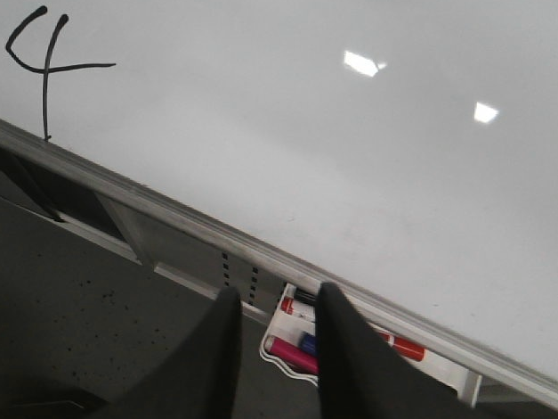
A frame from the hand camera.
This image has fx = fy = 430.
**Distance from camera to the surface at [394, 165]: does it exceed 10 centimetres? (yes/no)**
yes

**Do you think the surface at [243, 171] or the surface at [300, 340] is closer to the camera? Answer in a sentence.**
The surface at [243, 171] is nearer the lens.

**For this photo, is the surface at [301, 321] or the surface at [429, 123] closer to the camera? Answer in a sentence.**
The surface at [429, 123] is nearer the lens.

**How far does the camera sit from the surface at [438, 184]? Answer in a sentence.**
It's about 25.5 centimetres away.

